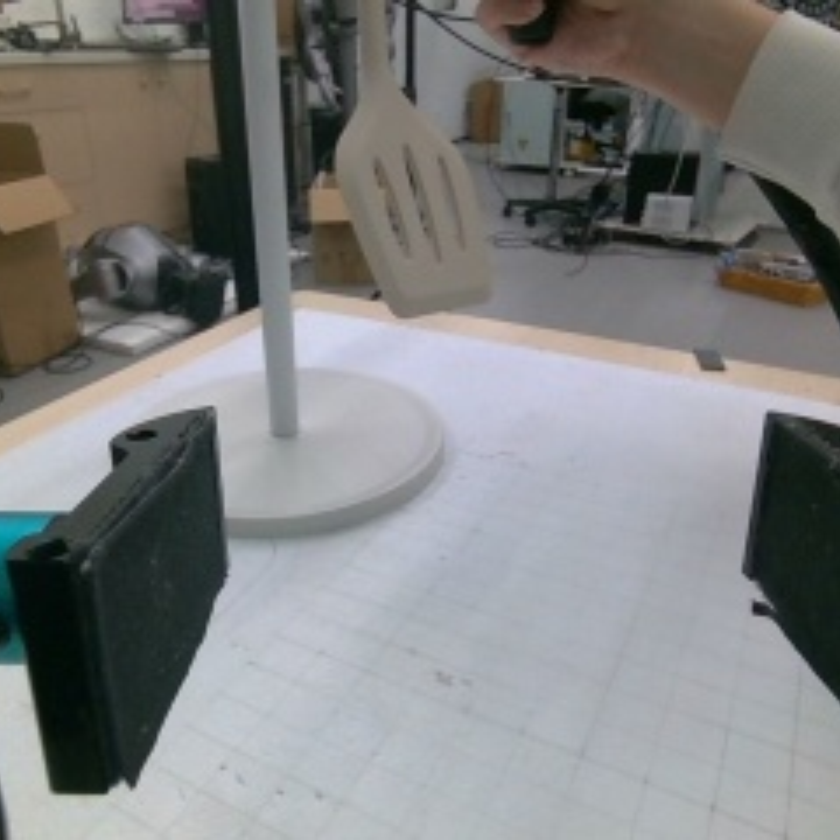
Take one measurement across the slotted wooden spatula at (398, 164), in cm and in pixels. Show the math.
True size: about 11.8 cm
Opposite edges: (361, 57), (448, 305)
Apparent size = sqrt((448 - 361)^2 + (305 - 57)^2) = 263 px
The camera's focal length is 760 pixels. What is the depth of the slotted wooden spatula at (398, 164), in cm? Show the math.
Depth = focal length * true size / apparent size = 760 * 11.8 / 263 = 34.1 cm
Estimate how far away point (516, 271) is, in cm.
325.7
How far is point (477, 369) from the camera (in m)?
0.631
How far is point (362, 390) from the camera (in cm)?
56.3
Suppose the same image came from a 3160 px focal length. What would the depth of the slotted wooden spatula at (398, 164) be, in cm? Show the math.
Depth = focal length * true size / apparent size = 3160 * 11.8 / 263 = 141.8 cm
